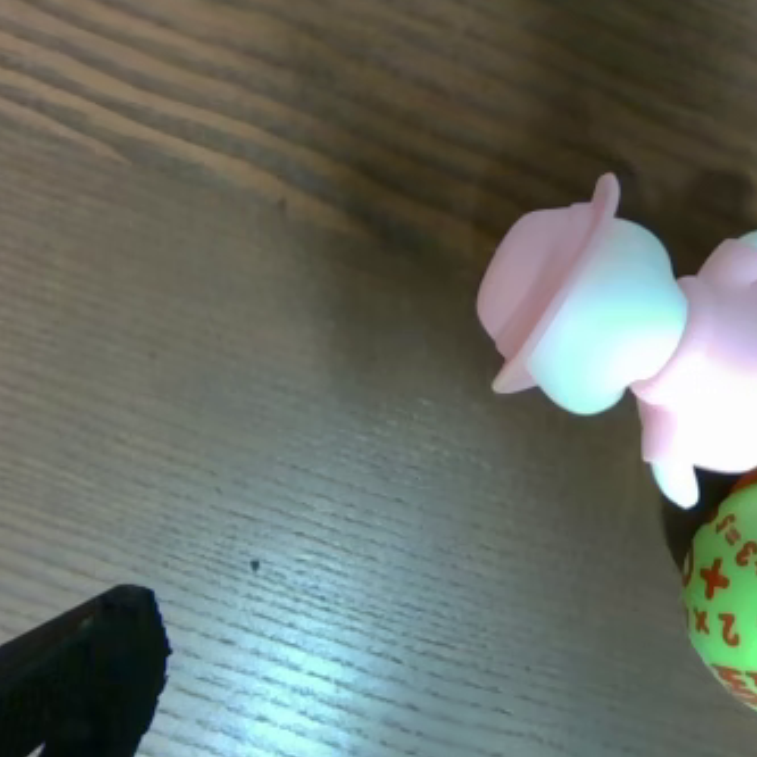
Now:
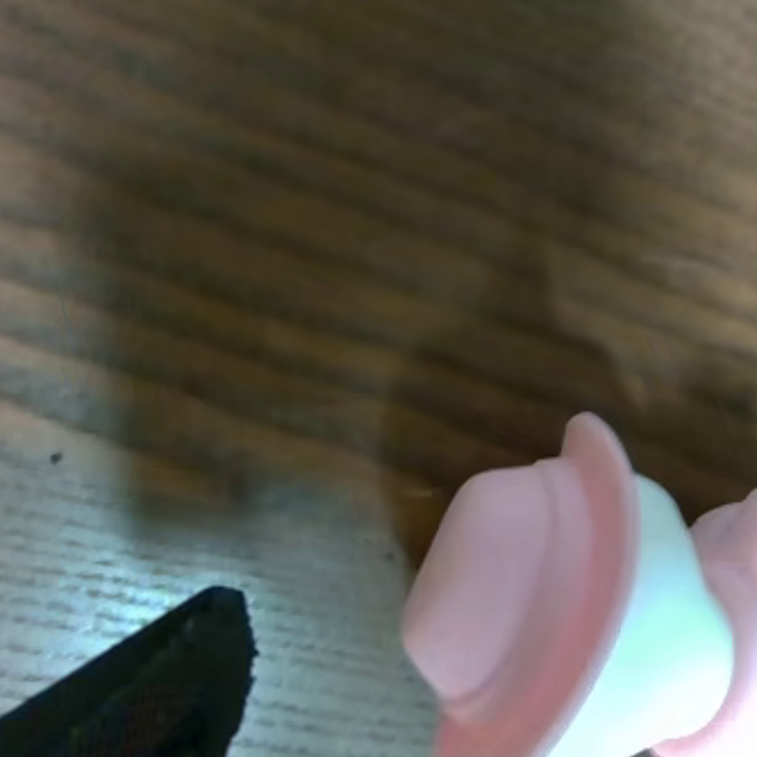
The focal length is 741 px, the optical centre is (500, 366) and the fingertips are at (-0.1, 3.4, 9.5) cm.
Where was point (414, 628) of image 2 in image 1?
[480, 297]
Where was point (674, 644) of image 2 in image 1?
[635, 306]
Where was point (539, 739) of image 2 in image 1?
[523, 344]
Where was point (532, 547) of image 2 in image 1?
[548, 243]
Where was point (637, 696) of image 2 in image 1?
[607, 338]
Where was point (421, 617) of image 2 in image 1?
[483, 290]
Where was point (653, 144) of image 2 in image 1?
[668, 30]
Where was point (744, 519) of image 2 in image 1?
[713, 258]
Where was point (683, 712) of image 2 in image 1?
[645, 353]
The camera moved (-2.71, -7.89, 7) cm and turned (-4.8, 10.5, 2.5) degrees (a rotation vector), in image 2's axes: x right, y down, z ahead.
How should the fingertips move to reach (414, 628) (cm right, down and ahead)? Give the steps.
In image 1: (480, 297)
Lens distortion: small
Corrected for the turn = (480, 297) rotated by (4.8, -10.5, -2.5) degrees = (336, 235)
Shift in y = 235 - 628 = -393 px
Pixels from centre = 235 - 366 = -131 px
Depth = (focal length · move down - pixels from centre · move ahead) / shift = (741 · (-7.89) - (-131) · 7) / (-393) = (-5846.49 - (-917)) / (-393) = -4929.49 / (-393) = 12.5 cm
Right of the camera = (x - centre x) · depth / focal length = (414 - 500) · 12.5 / 741 = -1.5 cm
Down from the camera = (y - centre y) · depth / focal length = (628 - 366) · 12.5 / 741 = 4.4 cm
From the fingertips = (right, down, depth) - fingertips = (-1.5, 4.4, 12.5) - (-0.1, 3.4, 9.5) = (-1.4, 1.0, 3.0) cm
Is that point where the fingertips would close? no
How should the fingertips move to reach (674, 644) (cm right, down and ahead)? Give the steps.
In image 1: (635, 306)
Lens distortion: small
Corrected for the turn = (635, 306) rotated by (4.8, -10.5, -2.5) degrees = (494, 241)
Shift in y = 241 - 644 = -403 px
Pixels from centre = 241 - 366 = -125 px
Depth = (focal length · move down - pixels from centre · move ahead) / shift = (741 · (-7.89) - (-125) · 7) / (-403) = (-5846.49 - (-875)) / (-403) = -4971.49 / (-403) = 12.3 cm
Right of the camera = (x - centre x) · depth / focal length = (674 - 500) · 12.3 / 741 = 2.9 cm
Down from the camera = (y - centre y) · depth / focal length = (644 - 366) · 12.3 / 741 = 4.6 cm
From the fingertips = (right, down, depth) - fingertips = (2.9, 4.6, 12.3) - (-0.1, 3.4, 9.5) = (3.0, 1.2, 2.8) cm
Is that point where the fingertips would close? no
